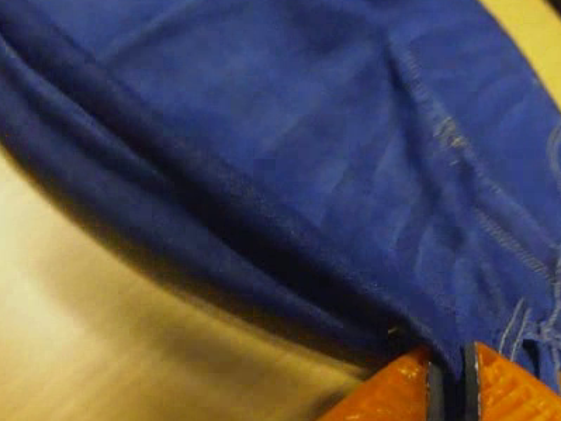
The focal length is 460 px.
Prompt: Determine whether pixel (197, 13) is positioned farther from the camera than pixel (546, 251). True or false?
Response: False.

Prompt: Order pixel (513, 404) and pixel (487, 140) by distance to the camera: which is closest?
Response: From the camera's viewpoint, the closer of pixel (513, 404) and pixel (487, 140) is pixel (513, 404).

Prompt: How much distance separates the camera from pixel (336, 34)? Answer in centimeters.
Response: The distance from the camera to pixel (336, 34) is 22.1 centimetres.

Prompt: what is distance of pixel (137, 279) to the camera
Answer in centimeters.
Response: Seen from the camera, pixel (137, 279) lies at a depth of 14.3 centimetres.

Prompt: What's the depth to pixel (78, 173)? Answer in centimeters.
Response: Relative to the camera, pixel (78, 173) sits at a depth of 14.3 centimetres.

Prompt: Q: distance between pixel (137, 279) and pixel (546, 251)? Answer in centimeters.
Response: Pixel (137, 279) and pixel (546, 251) sit about 22.1 centimetres from each other.

